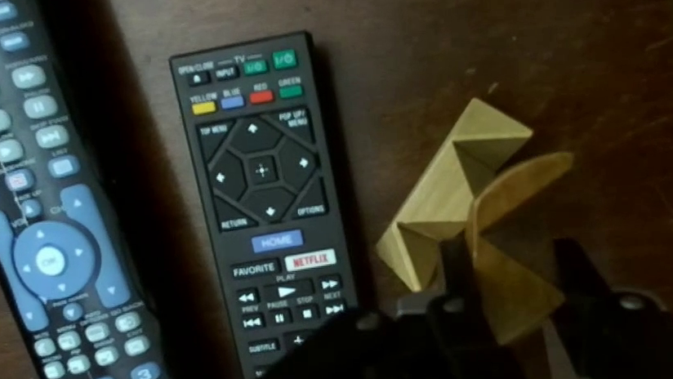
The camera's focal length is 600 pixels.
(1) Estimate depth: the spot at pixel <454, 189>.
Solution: The camera's distance to the spot at pixel <454, 189> comes out to 183 mm.
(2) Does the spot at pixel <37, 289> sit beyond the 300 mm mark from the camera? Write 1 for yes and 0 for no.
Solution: 0
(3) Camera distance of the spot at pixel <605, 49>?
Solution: The depth of the spot at pixel <605, 49> is 190 mm.
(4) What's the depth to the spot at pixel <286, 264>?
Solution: The depth of the spot at pixel <286, 264> is 196 mm.
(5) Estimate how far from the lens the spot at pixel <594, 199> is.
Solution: The camera sees the spot at pixel <594, 199> at a depth of 197 mm.
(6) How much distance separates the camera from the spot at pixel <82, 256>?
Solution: From the look of it, the spot at pixel <82, 256> is 197 mm from the camera.
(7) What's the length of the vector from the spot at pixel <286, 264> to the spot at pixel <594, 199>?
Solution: Straight-line distance, the spot at pixel <286, 264> to the spot at pixel <594, 199>: 106 mm.
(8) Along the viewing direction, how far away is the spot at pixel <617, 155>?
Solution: Relative to the camera, the spot at pixel <617, 155> sits at a depth of 194 mm.
